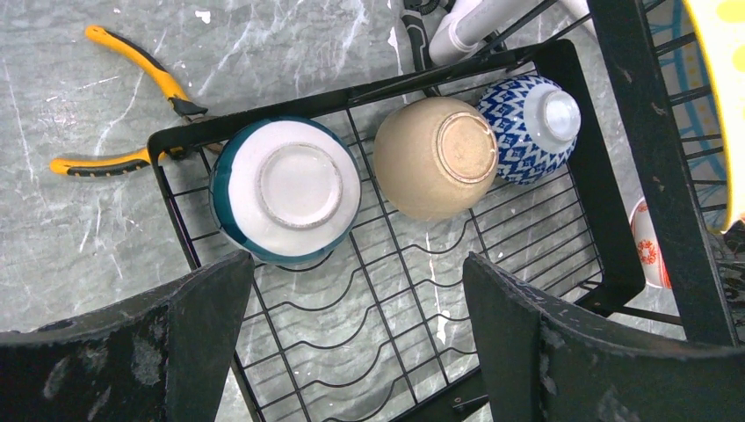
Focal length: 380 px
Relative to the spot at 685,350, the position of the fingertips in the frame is higher.
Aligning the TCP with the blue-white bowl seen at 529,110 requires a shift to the right.
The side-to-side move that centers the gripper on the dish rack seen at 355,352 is 9 mm left.
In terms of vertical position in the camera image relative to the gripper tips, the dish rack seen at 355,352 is further down.
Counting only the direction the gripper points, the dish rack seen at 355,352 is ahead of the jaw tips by 40 mm.
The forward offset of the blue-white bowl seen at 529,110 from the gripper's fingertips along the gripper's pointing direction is 220 mm.
